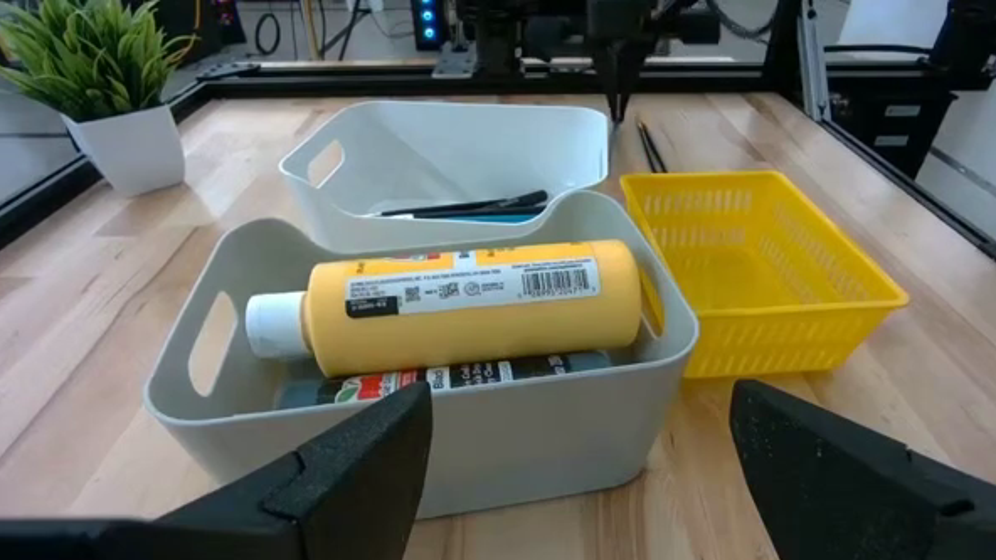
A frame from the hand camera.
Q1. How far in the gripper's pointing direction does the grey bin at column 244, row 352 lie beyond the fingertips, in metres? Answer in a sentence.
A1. The approach depth from the fingertips to the grey bin at column 244, row 352 is about 0.119 metres.

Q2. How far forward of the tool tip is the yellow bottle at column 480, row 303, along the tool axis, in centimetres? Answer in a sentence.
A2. Along the tool axis, the yellow bottle at column 480, row 303 sits beyond the tool tip by 11.1 centimetres.

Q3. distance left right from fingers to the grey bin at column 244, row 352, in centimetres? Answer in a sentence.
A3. The side offset from the fingertips to the grey bin at column 244, row 352 works out to 13.7 centimetres to the left.

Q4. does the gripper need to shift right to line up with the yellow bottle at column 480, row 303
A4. no

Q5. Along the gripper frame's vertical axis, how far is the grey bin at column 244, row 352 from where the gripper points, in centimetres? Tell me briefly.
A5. The gripper should go 4.4 centimetres down.

